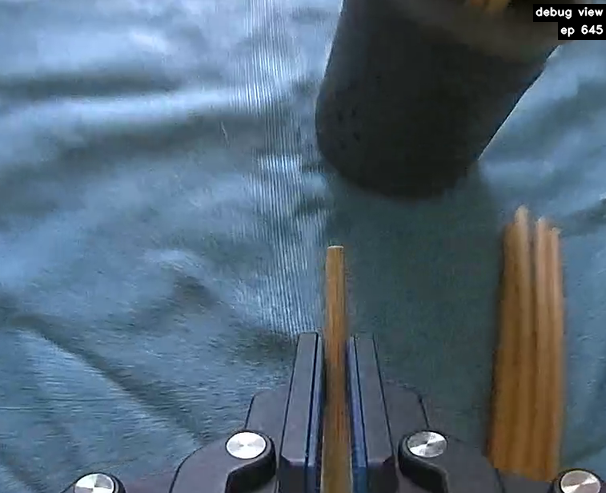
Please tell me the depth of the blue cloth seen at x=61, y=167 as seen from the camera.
7.6 in.

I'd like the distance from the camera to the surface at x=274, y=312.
7.0 in.

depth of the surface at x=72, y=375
6.2 in.

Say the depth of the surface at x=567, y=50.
10.6 in.

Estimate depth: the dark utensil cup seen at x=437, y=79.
5.6 in.

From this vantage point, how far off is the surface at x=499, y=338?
7.0 in.

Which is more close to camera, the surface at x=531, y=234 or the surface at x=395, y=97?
The surface at x=395, y=97.

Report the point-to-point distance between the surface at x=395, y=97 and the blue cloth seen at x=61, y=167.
5.5 in.

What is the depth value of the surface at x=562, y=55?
10.5 in.

